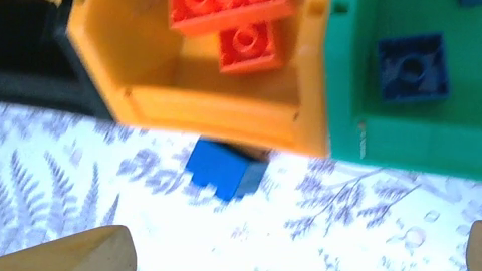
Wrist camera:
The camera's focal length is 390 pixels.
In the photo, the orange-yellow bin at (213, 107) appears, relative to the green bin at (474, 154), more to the left.
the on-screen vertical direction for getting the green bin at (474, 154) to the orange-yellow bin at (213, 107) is up
